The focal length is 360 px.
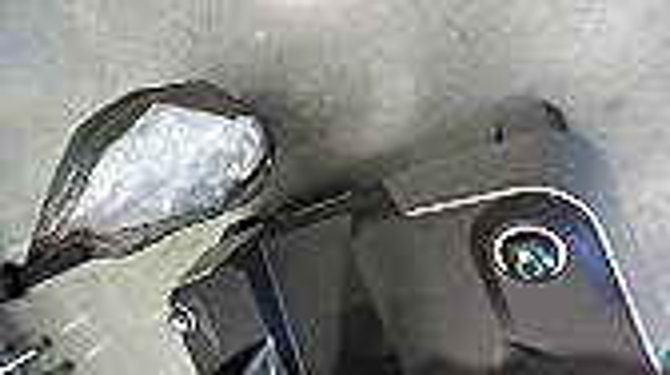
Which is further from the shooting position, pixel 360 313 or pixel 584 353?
pixel 360 313

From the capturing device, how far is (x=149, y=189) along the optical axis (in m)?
0.463

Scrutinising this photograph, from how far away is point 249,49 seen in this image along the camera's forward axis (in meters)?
0.689

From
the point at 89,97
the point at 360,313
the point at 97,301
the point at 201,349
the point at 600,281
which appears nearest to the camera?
the point at 600,281

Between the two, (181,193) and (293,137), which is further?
(293,137)

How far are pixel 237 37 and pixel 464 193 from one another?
1.821 ft

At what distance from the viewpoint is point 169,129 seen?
1.466 feet

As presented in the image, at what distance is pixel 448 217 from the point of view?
33.6 cm

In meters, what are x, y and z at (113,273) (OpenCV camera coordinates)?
(-0.771, 0.301, 1.258)

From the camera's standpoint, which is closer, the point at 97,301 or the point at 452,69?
the point at 452,69

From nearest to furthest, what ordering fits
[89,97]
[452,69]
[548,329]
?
[548,329]
[452,69]
[89,97]

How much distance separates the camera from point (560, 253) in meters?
0.286

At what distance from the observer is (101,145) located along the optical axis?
42.9 cm

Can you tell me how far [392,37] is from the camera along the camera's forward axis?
1.856ft

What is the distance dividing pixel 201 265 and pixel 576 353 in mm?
539

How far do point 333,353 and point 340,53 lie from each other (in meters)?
0.472

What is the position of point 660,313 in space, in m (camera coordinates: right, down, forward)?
(0.317, 0.123, 0.349)

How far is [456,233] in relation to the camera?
33.5 cm

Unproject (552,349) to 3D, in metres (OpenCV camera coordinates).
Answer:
(0.191, 0.142, 0.315)

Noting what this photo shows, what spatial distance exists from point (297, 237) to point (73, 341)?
1.774 metres

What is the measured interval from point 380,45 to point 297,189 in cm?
33.0

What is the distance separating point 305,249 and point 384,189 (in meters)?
0.147

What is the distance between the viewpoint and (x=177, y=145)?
457 millimetres
